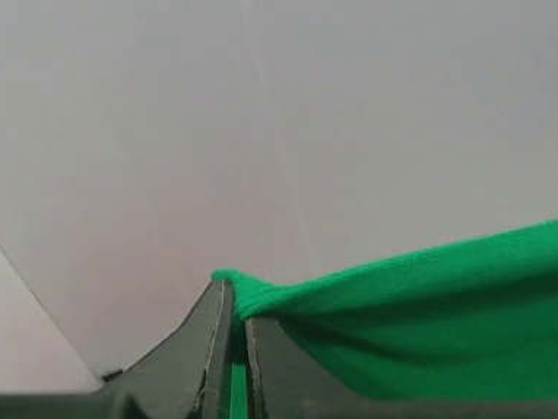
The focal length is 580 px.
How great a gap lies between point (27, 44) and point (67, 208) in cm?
20.5

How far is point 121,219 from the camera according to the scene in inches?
28.35

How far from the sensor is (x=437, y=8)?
63.2 cm

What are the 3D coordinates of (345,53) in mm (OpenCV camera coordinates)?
(72, -172, 645)

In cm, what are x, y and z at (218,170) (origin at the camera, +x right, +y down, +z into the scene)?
(-7.5, -4.8, 70.3)

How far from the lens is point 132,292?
2.599 ft

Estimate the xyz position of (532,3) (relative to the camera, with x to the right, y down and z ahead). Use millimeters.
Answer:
(274, -223, 643)

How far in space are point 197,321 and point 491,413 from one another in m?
0.083

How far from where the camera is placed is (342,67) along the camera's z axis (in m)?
0.653

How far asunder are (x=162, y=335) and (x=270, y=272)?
0.646ft

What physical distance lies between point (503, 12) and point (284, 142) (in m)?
0.278

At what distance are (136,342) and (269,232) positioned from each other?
0.908 ft

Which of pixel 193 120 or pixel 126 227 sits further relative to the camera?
pixel 126 227

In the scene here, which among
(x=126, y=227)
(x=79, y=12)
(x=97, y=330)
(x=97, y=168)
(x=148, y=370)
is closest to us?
(x=148, y=370)

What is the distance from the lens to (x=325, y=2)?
24.06 inches

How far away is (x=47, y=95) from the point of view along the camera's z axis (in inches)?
24.17

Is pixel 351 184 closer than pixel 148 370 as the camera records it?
No

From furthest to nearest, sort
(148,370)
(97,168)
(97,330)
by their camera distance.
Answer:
(97,330) → (97,168) → (148,370)

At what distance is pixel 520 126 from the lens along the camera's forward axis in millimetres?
729

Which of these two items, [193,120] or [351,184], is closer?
[193,120]

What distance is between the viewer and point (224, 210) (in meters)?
0.738

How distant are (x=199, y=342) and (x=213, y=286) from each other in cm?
4.0

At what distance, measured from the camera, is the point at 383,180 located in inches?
29.32
